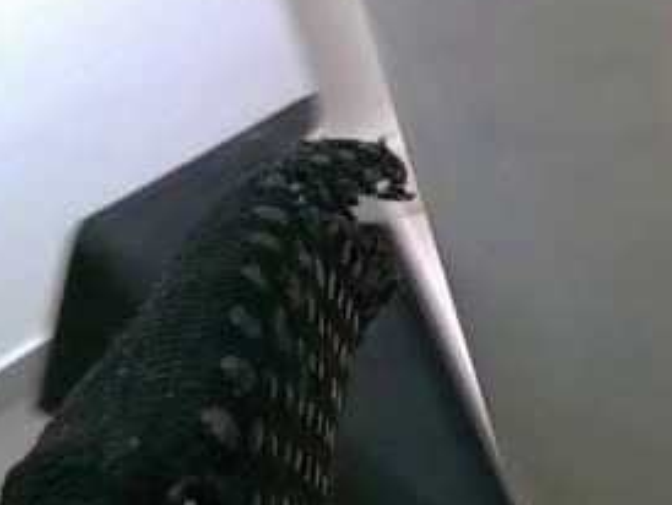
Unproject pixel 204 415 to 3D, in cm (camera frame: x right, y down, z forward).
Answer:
(-0.8, 1.0, 6.6)

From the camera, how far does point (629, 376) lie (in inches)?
2.75

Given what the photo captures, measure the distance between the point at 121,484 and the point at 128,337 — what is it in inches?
0.50

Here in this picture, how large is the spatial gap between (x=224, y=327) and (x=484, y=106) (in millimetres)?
24

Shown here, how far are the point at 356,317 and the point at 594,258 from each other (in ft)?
0.086

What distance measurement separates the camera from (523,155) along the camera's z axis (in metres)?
0.065

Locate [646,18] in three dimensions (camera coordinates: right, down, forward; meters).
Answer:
(0.019, -0.014, 0.057)

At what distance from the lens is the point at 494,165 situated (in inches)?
2.61

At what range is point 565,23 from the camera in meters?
0.058

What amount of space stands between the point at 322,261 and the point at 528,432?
21 millimetres

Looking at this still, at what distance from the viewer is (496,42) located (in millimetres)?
61

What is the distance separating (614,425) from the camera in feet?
0.239

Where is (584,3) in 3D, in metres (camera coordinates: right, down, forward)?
(0.015, -0.015, 0.057)

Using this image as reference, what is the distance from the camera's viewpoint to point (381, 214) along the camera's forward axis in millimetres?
89

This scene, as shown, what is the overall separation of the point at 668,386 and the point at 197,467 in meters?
0.032

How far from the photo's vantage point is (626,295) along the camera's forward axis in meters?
0.066

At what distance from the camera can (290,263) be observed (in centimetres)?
7.9
